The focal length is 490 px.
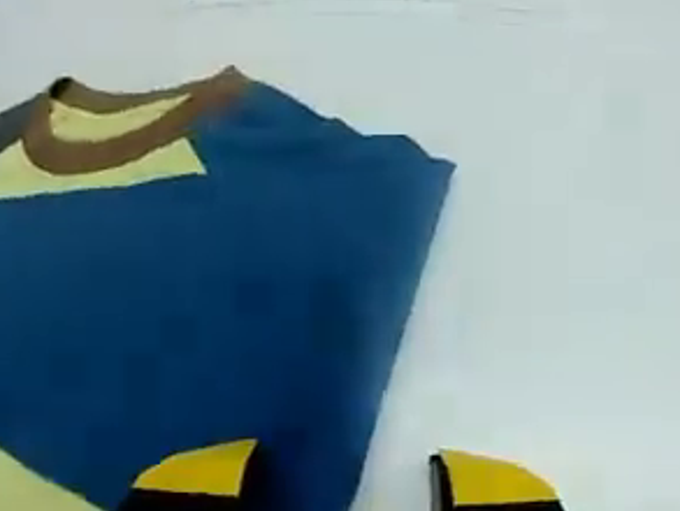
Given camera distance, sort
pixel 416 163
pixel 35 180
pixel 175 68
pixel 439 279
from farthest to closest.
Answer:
pixel 175 68, pixel 35 180, pixel 416 163, pixel 439 279

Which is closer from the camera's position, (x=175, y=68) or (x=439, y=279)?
(x=439, y=279)

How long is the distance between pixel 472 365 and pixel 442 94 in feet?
0.424

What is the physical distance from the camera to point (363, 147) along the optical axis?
190mm

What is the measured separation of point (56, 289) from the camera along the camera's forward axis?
6.54 inches

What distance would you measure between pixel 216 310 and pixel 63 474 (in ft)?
0.252

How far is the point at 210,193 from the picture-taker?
185 millimetres

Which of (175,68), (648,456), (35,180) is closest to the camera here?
(648,456)

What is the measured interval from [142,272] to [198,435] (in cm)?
6.5

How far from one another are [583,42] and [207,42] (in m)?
0.219

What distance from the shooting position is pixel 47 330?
0.511 ft

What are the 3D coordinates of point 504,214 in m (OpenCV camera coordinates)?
(0.059, -0.014, 0.169)

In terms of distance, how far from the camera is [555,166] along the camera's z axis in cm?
18.0

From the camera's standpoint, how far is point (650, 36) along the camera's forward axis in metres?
0.233

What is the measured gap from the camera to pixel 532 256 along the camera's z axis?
0.516ft

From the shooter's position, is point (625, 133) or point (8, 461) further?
point (625, 133)

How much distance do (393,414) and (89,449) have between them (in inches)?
3.73

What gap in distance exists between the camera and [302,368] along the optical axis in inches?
5.50

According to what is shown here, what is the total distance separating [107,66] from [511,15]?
0.251 meters

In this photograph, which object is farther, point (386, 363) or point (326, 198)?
point (326, 198)

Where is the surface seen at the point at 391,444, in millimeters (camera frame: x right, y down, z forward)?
(14, 53, 128)

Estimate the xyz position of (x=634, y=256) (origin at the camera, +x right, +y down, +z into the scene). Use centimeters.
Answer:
(10.5, 0.2, 15.2)

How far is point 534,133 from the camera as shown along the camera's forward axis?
191 mm
